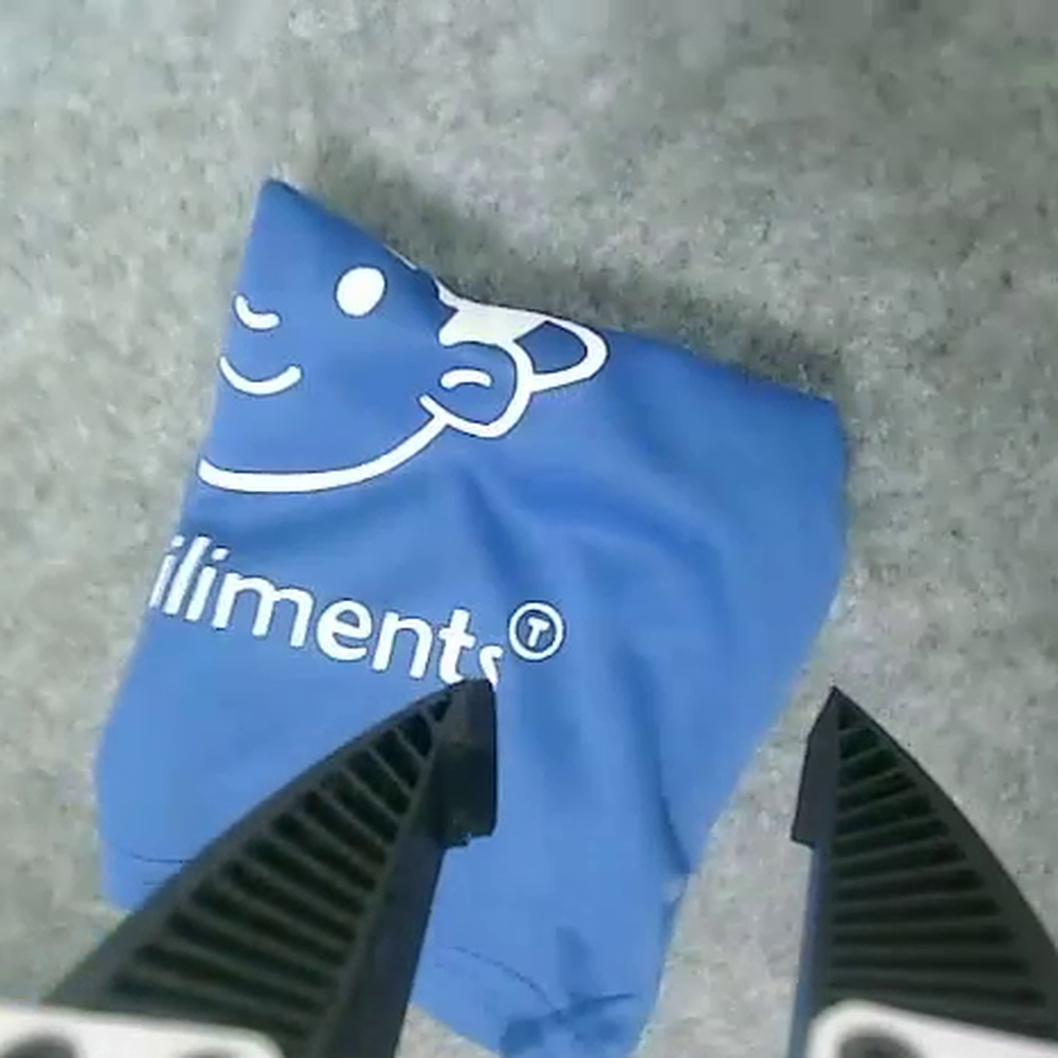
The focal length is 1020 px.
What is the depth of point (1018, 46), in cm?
20.6
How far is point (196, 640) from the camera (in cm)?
24.0
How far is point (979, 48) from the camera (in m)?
0.208
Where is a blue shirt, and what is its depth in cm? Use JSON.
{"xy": [449, 488], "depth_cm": 22.4}
